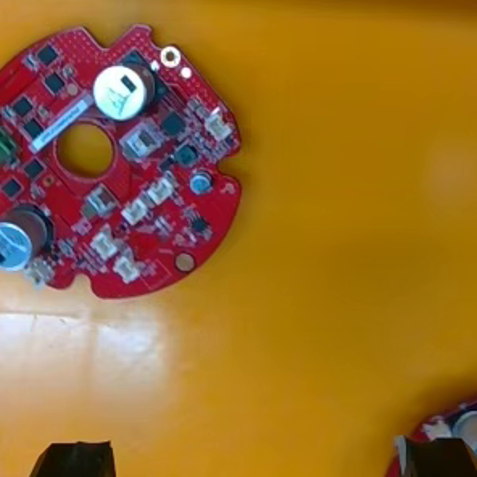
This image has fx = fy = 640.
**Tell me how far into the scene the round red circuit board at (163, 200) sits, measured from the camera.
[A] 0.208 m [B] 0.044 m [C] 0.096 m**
A

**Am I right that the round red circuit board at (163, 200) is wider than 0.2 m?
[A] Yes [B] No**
B

